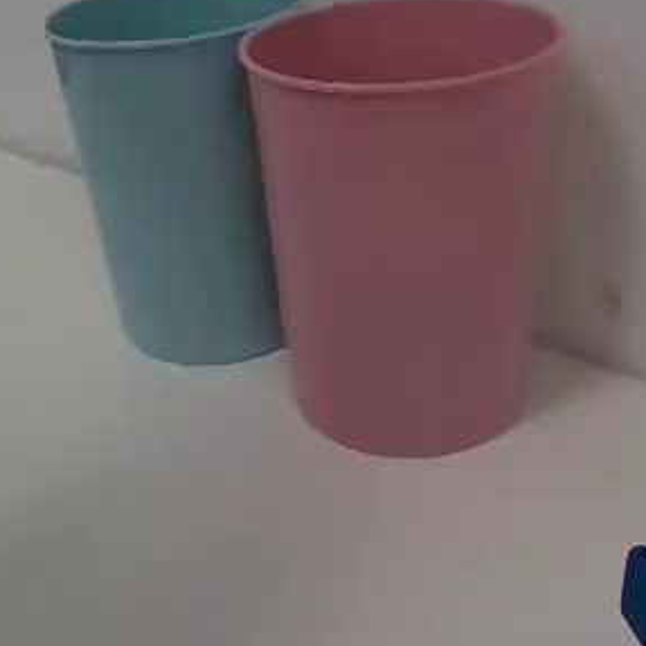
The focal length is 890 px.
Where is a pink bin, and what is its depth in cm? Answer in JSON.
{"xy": [404, 178], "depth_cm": 41.6}
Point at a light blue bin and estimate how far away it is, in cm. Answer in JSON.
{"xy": [160, 113], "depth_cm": 50.8}
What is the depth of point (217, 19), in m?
0.624
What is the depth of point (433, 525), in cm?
46.9
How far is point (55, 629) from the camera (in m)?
0.434
